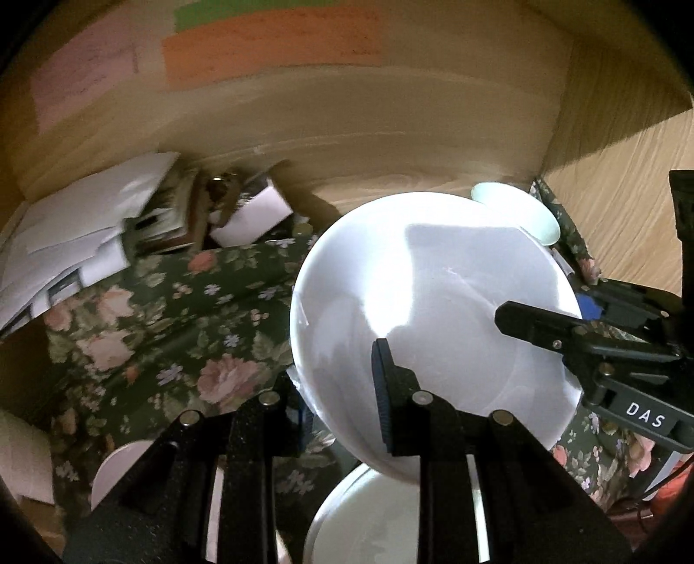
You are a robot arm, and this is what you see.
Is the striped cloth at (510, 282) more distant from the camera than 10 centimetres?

no striped cloth in view

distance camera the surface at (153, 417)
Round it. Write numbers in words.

seventeen centimetres

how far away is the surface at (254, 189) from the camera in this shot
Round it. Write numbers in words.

twenty-one centimetres

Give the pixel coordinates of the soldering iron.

not in this picture

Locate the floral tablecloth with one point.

(174, 313)

